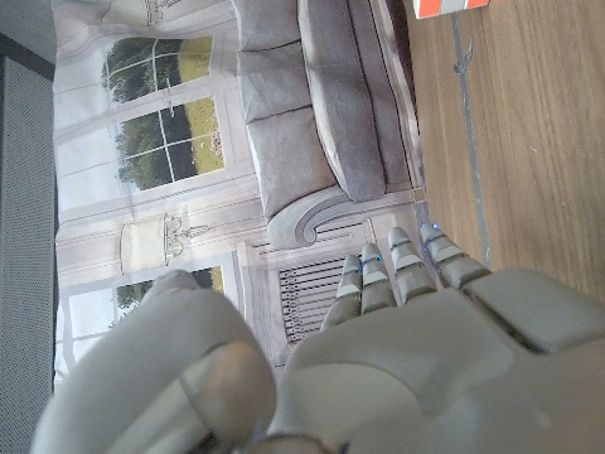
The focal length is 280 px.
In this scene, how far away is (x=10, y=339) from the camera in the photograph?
3.653 ft

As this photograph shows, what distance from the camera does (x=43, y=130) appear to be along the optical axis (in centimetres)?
135.4

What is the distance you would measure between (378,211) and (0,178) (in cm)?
144.0

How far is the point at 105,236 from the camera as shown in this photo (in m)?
0.71

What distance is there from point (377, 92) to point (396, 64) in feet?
0.24

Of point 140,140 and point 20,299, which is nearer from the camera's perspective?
point 140,140

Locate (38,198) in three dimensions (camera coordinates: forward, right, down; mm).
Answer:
(1281, -1076, -105)

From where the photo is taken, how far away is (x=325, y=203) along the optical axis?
58.6 centimetres

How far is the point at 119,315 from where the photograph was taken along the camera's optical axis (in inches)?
25.94

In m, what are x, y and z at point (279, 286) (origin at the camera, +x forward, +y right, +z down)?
(0.585, -0.045, 0.114)

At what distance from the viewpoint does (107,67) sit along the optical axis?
2.443 feet

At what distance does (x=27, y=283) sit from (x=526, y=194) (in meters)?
1.58

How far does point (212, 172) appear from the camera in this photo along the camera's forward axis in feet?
2.14

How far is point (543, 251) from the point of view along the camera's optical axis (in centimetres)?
16.7

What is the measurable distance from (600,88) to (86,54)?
3.305 feet

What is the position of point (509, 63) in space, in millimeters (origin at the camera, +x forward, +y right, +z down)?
(194, 152, -110)

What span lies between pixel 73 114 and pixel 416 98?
2.671 ft

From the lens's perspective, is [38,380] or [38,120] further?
[38,120]

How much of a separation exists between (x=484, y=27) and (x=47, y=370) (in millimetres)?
1624

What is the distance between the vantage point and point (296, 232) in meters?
0.59

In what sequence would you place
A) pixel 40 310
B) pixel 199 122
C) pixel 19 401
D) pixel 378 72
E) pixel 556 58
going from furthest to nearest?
pixel 40 310 > pixel 19 401 > pixel 199 122 > pixel 378 72 > pixel 556 58

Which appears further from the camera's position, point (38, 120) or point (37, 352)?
point (38, 120)

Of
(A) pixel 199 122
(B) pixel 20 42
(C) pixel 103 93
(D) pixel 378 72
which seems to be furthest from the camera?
(B) pixel 20 42
